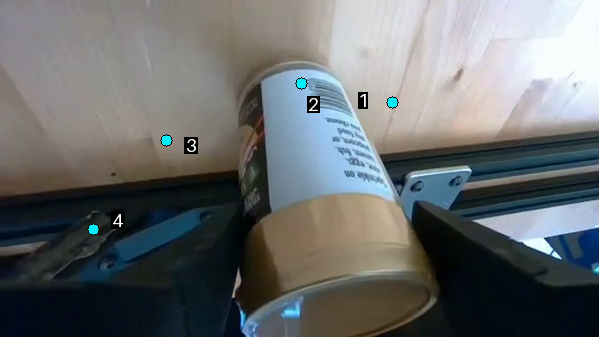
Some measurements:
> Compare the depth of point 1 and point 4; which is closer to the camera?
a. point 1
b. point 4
b.
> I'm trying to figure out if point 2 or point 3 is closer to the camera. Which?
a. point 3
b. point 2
b.
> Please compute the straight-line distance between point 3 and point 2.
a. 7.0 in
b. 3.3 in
b.
